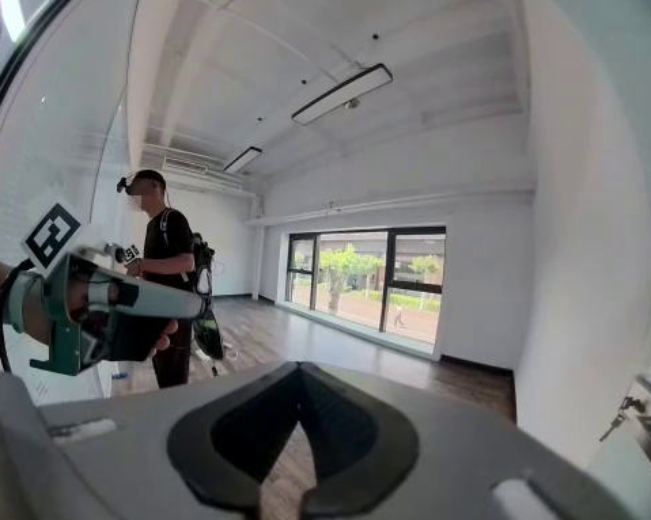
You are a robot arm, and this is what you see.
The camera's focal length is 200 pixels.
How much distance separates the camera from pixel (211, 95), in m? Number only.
2.17
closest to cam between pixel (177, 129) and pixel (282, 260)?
pixel (177, 129)
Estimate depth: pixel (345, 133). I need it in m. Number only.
3.04
